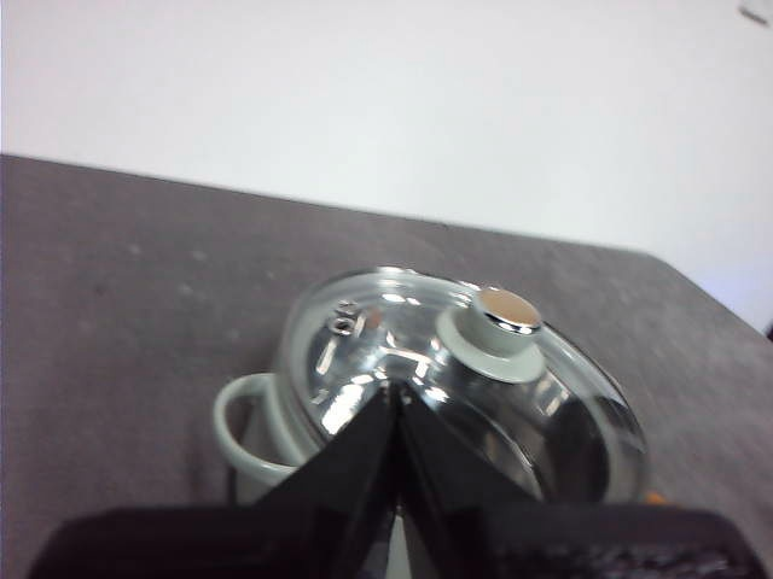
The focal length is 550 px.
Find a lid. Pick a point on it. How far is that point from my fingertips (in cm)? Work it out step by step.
Where the fingertips would meet: at (395, 400), depth: about 13.3 cm
Lid: at (505, 380), depth: about 31.0 cm
Ahead = object depth - fingertip depth = 31.0 - 13.3 = 17.7 cm
Right of the fingertips: about 6.2 cm
Down from the fingertips: about 2.4 cm
Total distance = sqrt(ahead^2 + right^2 + down^2) = sqrt(17.7^2 + 6.2^2 + 2.4^2) = 18.9 cm
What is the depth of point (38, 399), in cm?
39.6
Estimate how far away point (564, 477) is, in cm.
40.4
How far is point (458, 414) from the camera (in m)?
0.357
